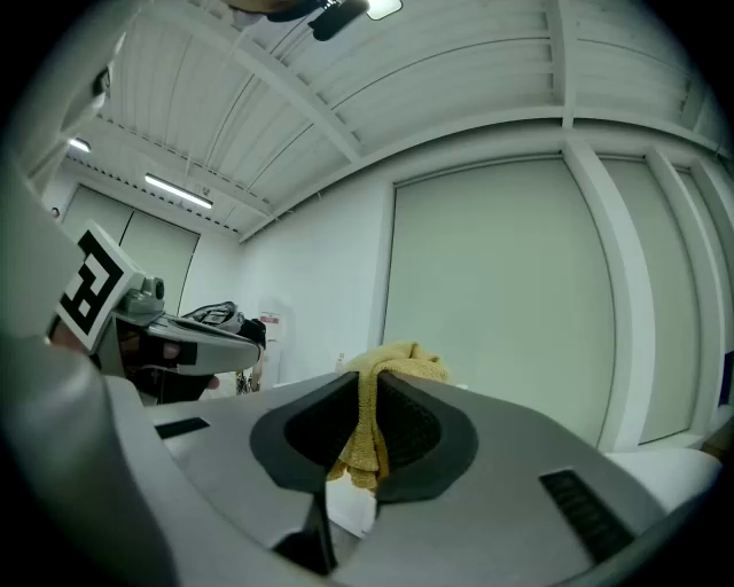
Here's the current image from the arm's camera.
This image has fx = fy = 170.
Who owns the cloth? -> I can't tell from the photo who owns the cloth.
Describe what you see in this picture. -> A grey gripper with black finger pads is pinching a yellow cloth in a white room with large covered windows, and another grey device with a black-and-white square marker is on the left.
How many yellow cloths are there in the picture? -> There is one yellow cloth.
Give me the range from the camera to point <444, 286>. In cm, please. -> About 113 centimetres.
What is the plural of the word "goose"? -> Geese
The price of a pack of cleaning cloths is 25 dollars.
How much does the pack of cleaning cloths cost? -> The pack of cleaning cloths costs 25 dollars.
